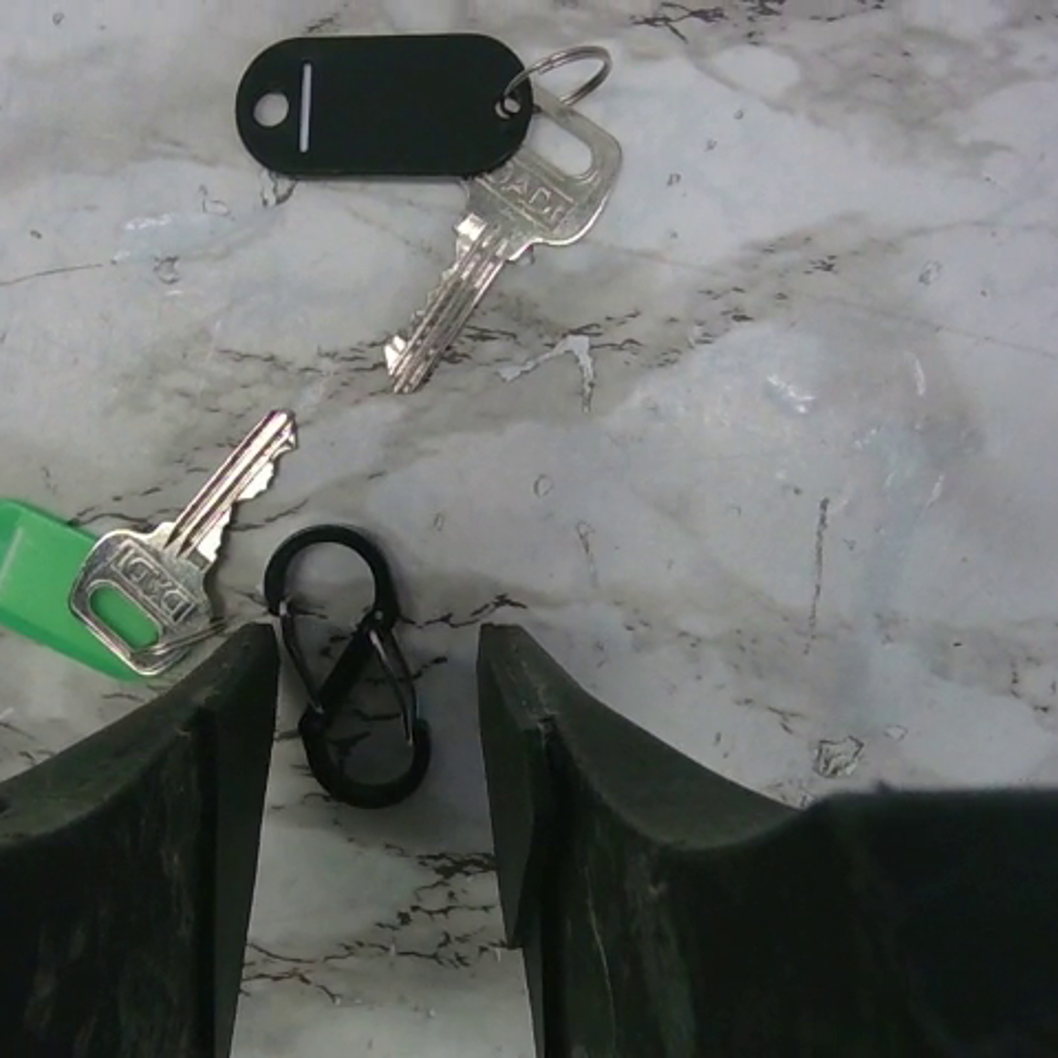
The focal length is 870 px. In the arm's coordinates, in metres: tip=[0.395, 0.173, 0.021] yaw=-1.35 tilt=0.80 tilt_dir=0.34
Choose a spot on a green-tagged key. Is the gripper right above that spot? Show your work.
Green-tagged key: pixel (128, 578)
Spot straight below the gripper: (380, 634)
Error right in the picture ≈ -0.045 m
Error up in the picture ≈ 0.010 m
Picture right, in the arm's axes = (cos(yaw), sin(yaw)) = (cos(-1.35), sin(-1.35)) = (0.219, -0.976)
Picture up, in the arm's axes = (-sin(yaw), cos(yaw)) = (0.976, 0.219)
Move = error right * picture right + error up * picture up = -0.045 * (0.219, -0.976) + 0.010 * (0.976, 0.219) = (0.000, 0.046) m
Target = tip + move = (0.395, 0.173) + (0.000, 0.046) = (0.395, 0.219) m
Distance to move = sqrt(0.000^2 + 0.046^2) = 0.046 m
Lined up (within 0.02 m)? 0.046 >= 0.02, so no
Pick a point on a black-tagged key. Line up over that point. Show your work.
Black-tagged key: pixel (435, 133)
Spot straight below the gripper: (380, 634)
Error right in the picture ≈ 0.011 m
Error up in the picture ≈ 0.084 m
Picture right, in the arm's axes = (cos(yaw), sin(yaw)) = (cos(-1.35), sin(-1.35)) = (0.219, -0.976)
Picture up, in the arm's axes = (-sin(yaw), cos(yaw)) = (0.976, 0.219)
Move = error right * picture right + error up * picture up = 0.011 * (0.219, -0.976) + 0.084 * (0.976, 0.219) = (0.084, 0.008) m
Target = tip + move = (0.395, 0.173) + (0.084, 0.008) = (0.479, 0.181) m
Distance to move = sqrt(0.084^2 + 0.008^2) = 0.084 m
Lined up before moving (within 0.02 m)? 0.084 >= 0.02, so no
